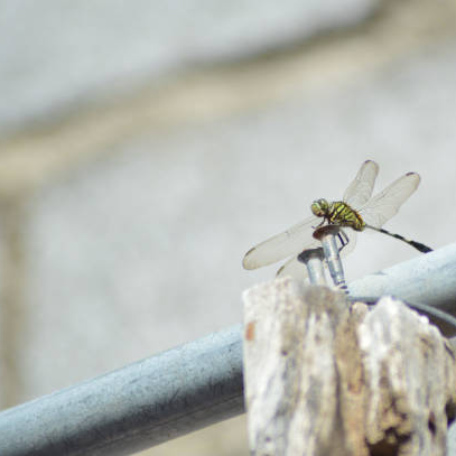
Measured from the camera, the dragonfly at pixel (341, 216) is 285 millimeters away.
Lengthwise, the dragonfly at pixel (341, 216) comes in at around 63 millimeters.
